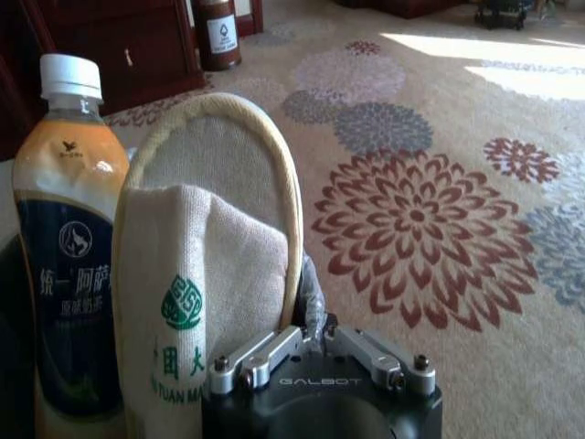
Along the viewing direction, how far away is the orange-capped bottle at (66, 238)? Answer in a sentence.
Relative to the camera, the orange-capped bottle at (66, 238) sits at a depth of 179 mm.
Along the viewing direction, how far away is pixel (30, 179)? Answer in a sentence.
Relative to the camera, pixel (30, 179) sits at a depth of 171 mm.
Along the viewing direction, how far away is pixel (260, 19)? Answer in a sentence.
Relative to the camera, pixel (260, 19) sits at a depth of 1922 mm.
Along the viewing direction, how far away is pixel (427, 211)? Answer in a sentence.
Relative to the camera, pixel (427, 211) sits at a depth of 822 mm.
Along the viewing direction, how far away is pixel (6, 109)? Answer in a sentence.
Relative to the camera, pixel (6, 109) sits at a depth of 1045 mm.
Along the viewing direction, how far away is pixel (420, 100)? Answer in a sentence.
Relative to the camera, pixel (420, 100) sits at a depth of 1240 mm.
